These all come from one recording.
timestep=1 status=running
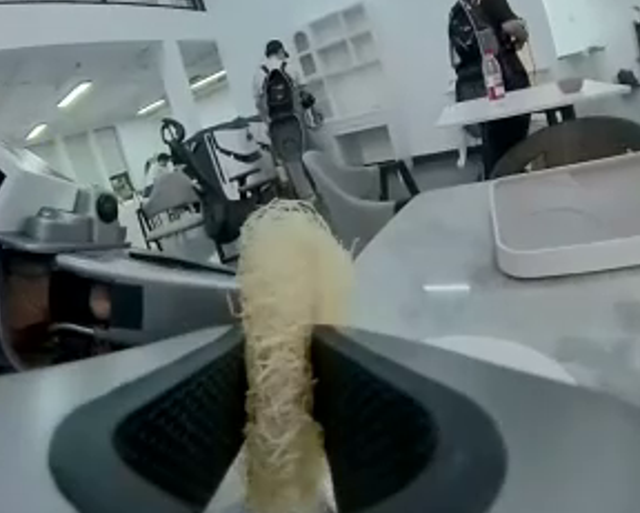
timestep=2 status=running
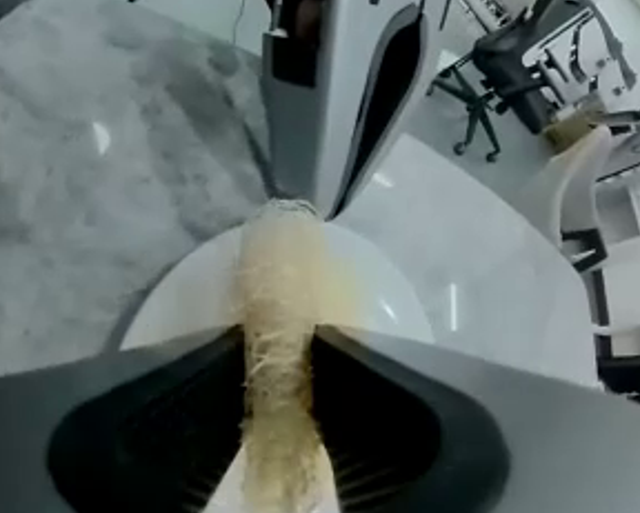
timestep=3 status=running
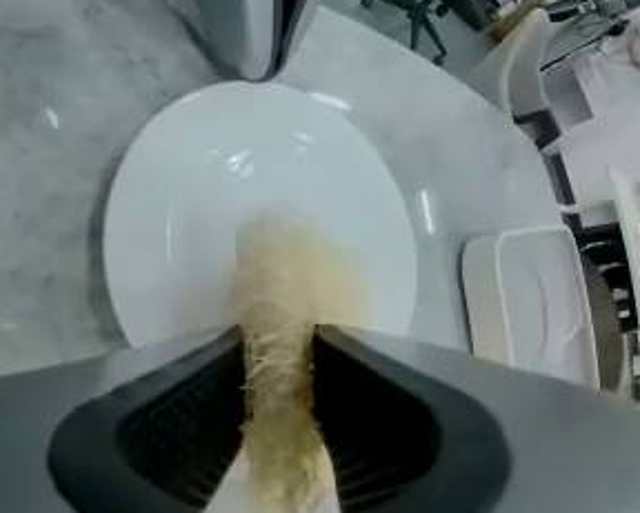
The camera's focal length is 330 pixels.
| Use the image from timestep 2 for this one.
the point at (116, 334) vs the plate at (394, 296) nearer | The point at (116, 334) |
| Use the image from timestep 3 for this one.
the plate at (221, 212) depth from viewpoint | 0.13m |
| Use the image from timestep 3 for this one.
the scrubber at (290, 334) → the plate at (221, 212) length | 0.06m |
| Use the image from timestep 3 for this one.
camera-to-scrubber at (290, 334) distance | 0.11m |
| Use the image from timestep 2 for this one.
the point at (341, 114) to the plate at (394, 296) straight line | 0.10m |
